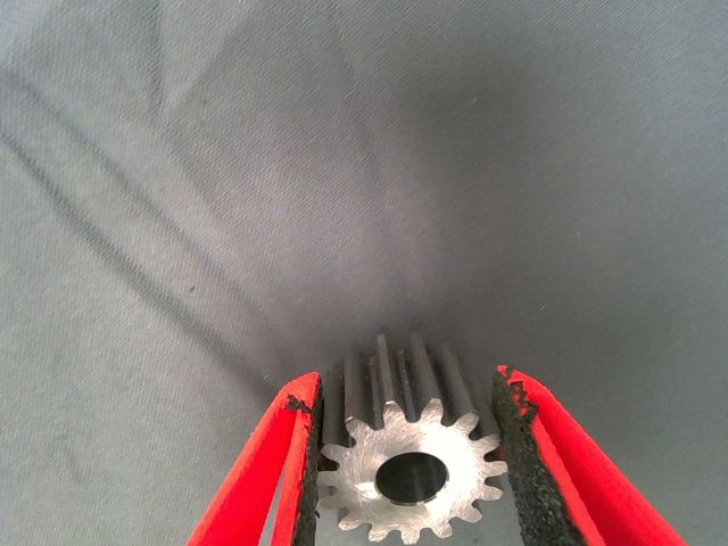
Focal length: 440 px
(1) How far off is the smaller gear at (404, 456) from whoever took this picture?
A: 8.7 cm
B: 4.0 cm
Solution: A
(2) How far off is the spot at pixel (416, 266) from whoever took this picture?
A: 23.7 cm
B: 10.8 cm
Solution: B
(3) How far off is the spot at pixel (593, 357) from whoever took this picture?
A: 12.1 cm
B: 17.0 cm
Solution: A
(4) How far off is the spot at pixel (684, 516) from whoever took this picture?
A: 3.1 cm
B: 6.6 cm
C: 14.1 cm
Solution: C
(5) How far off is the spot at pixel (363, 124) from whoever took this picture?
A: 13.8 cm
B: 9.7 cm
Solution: B
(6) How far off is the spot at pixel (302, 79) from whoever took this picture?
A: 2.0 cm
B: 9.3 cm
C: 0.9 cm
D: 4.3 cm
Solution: B
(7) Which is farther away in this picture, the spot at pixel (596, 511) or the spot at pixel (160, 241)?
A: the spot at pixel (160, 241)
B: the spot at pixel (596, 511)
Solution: A
